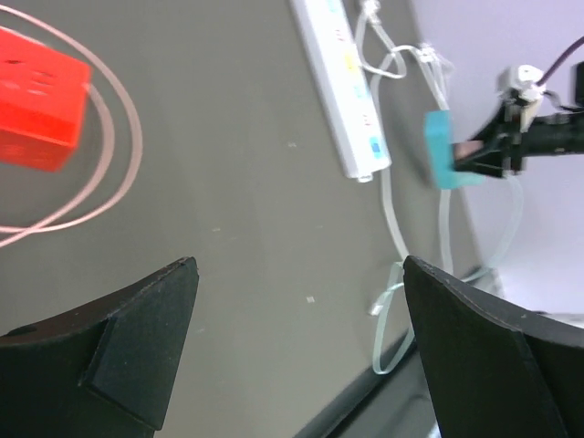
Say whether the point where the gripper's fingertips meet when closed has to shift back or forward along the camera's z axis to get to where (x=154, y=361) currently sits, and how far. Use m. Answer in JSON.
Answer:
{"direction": "back", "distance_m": 0.041}

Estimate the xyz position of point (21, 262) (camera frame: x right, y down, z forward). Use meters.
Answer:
(-0.182, 0.028, 0.233)

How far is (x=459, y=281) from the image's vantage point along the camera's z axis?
0.113 meters

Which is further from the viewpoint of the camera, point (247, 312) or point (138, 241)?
point (247, 312)

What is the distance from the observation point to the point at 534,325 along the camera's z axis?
7.8cm

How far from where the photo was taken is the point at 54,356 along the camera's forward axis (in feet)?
0.214

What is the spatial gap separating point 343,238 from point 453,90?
0.572 metres

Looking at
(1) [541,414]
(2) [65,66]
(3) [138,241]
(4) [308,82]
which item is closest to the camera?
(1) [541,414]

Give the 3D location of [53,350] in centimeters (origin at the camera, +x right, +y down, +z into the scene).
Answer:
(-4.5, 2.4, 6.5)

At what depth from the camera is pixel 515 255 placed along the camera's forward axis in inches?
32.09

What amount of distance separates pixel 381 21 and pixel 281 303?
58.0 centimetres

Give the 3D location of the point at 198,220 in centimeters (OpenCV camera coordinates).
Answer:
(-9.1, 0.1, 33.1)

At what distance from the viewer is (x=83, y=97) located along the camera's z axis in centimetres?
22.3

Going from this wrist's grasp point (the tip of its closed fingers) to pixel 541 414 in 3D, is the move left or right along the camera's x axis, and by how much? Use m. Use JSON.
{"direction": "right", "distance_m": 0.044}

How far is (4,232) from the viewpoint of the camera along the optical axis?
0.752 ft

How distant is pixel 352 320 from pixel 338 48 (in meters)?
0.372

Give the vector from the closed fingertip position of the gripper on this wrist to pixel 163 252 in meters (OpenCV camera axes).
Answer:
(-0.114, 0.009, 0.153)

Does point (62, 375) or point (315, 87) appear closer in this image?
point (62, 375)

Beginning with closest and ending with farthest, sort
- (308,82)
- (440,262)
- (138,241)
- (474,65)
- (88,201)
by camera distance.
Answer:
(88,201)
(138,241)
(308,82)
(440,262)
(474,65)

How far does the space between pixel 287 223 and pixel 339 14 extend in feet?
1.079

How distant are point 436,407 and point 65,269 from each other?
0.821 feet

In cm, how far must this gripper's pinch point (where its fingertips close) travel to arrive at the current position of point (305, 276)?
26.9

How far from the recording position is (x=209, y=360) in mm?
314

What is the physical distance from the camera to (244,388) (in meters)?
0.333

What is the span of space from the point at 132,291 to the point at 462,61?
2.969ft

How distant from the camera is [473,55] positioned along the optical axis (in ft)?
2.590
